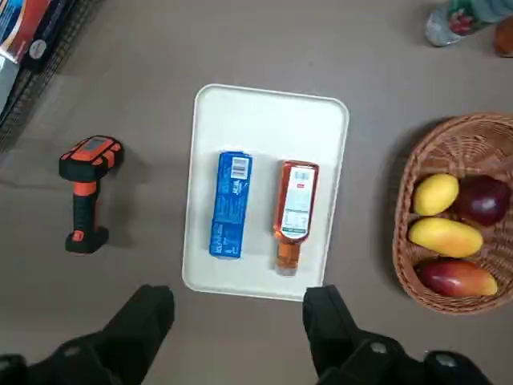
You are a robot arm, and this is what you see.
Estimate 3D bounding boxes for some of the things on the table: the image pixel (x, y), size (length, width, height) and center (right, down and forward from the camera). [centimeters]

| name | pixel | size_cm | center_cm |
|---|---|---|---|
| orange black power drill | [94, 156] | [19.0, 6.4, 9.1] | [-27.3, 0.3, 51.8] |
| orange bottle | [294, 210] | [19.3, 5.9, 6.1] | [6.0, 4.1, 53.9] |

